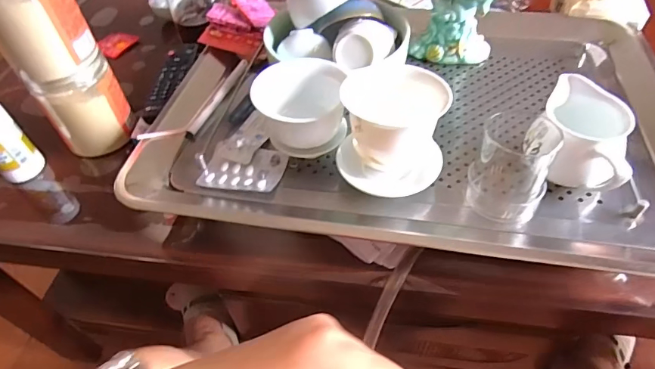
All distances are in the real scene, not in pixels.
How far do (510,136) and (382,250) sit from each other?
181mm

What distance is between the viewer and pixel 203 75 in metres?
0.531

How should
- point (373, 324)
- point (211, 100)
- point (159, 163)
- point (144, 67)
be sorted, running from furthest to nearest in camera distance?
point (144, 67), point (211, 100), point (159, 163), point (373, 324)

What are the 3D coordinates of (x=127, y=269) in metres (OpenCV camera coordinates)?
(-0.289, 0.123, 0.611)

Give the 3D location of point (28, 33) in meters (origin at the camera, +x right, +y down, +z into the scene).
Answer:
(-0.288, -0.145, 0.407)

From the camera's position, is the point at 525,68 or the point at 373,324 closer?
the point at 373,324

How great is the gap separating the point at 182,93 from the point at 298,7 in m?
0.168

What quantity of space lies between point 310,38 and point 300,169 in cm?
16.5

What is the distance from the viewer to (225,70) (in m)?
0.548

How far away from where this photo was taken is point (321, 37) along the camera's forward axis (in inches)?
19.36

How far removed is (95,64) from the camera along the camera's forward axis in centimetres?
47.1

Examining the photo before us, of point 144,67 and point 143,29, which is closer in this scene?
point 144,67

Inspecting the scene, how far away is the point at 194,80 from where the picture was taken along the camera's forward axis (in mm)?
522

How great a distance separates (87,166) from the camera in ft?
1.743

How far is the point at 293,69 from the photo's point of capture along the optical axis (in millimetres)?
406

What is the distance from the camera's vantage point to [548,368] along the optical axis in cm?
62.4

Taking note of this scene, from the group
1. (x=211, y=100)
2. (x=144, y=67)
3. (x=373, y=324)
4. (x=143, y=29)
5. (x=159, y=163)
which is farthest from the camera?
(x=143, y=29)

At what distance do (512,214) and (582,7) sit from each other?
364mm

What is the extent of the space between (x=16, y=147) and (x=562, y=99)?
570mm

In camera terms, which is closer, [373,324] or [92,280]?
[373,324]

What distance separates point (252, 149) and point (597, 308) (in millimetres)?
405

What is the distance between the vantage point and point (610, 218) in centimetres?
38.2

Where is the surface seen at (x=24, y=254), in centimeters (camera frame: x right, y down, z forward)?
(-39.9, 9.2, 55.7)
